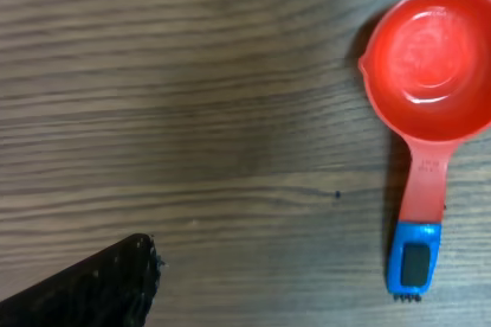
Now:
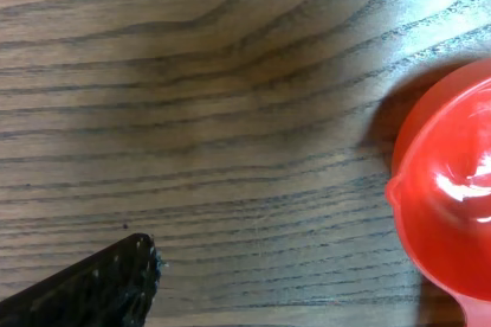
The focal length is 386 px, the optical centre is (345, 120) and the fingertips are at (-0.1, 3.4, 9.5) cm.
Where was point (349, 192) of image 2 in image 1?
[340, 89]
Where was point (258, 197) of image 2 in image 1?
[280, 93]
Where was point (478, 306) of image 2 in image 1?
[420, 144]
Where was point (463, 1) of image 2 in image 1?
out of view
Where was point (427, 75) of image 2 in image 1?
[387, 8]
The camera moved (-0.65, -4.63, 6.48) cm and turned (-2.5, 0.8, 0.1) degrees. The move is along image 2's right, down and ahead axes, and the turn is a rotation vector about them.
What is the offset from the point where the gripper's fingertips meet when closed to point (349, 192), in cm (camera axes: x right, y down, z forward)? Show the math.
Same point in image 1: (340, 89)
Lens distortion: small
Without the rotation = (340, 89) rotated by (2.5, -0.8, -0.1) degrees = (335, 72)
Shift in y = 72 - 192 = -120 px
Pixels from centre = 72 - 120 = -48 px
Depth = (focal length * move down - pixels from centre * move ahead) / shift = (386 * (-4.63) - (-48) * 6.48) / (-120) = (-1787.18 - (-311.04)) / (-120) = -1476.14 / (-120) = 12.3 cm
Right of the camera = (x - centre x) * depth / focal length = (349 - 345) * 12.3 / 386 = 0.1 cm
Down from the camera = (y - centre y) * depth / focal length = (192 - 120) * 12.3 / 386 = 2.3 cm
Offset = (right, down, depth) - fingertips = (0.1, 2.3, 12.3) - (-0.1, 3.4, 9.5) = (0.2, -1.1, 2.8) cm
Between the fingers? no
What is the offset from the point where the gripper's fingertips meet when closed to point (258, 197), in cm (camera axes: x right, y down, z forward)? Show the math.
Same point in image 1: (280, 93)
Lens distortion: small
Without the rotation = (280, 93) rotated by (2.5, -0.8, -0.1) degrees = (274, 76)
Shift in y = 76 - 197 = -121 px
Pixels from centre = 76 - 120 = -44 px
Depth = (focal length * move down - pixels from centre * move ahead) / shift = (386 * (-4.63) - (-44) * 6.48) / (-121) = (-1787.18 - (-285.12)) / (-121) = -1502.06 / (-121) = 12.4 cm
Right of the camera = (x - centre x) * depth / focal length = (258 - 345) * 12.4 / 386 = -2.8 cm
Down from the camera = (y - centre y) * depth / focal length = (197 - 120) * 12.4 / 386 = 2.5 cm
Offset = (right, down, depth) - fingertips = (-2.8, 2.5, 12.4) - (-0.1, 3.4, 9.5) = (-2.7, -0.9, 2.9) cm
Between the fingers? no
